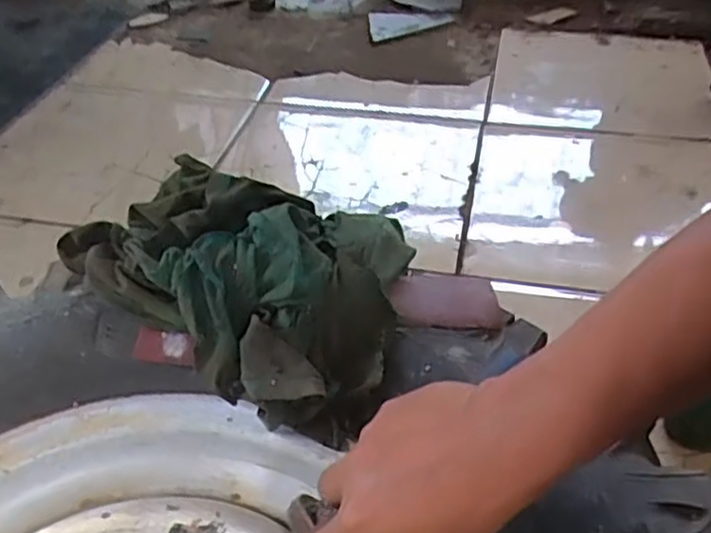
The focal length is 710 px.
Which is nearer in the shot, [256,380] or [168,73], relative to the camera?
[256,380]

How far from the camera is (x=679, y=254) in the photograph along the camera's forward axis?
1.132 feet

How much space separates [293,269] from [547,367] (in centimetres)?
22.7

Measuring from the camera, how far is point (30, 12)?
1522mm

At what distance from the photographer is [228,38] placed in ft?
4.578

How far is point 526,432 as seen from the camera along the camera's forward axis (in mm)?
322

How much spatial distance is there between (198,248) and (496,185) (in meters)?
0.634

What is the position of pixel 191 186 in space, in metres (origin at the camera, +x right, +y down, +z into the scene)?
(-0.136, -0.067, 0.593)

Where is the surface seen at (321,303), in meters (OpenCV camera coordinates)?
(-0.025, 0.027, 0.518)

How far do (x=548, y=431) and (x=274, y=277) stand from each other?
0.833 ft

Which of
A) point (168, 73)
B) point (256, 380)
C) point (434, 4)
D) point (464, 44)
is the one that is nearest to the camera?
point (256, 380)

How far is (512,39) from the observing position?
1407 millimetres

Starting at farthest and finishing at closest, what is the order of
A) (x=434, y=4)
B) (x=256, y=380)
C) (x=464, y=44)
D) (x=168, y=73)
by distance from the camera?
1. (x=434, y=4)
2. (x=464, y=44)
3. (x=168, y=73)
4. (x=256, y=380)

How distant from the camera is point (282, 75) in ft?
4.527

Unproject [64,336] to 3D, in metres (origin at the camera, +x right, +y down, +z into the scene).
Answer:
(-0.226, 0.054, 0.554)

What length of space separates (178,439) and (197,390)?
39 mm

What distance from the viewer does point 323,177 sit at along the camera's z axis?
1109 millimetres

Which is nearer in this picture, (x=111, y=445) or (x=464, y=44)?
(x=111, y=445)

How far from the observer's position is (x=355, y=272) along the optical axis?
0.539m

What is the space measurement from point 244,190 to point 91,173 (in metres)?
0.602

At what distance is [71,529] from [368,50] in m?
1.157

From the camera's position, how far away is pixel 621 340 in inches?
13.50

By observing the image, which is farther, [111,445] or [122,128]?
[122,128]
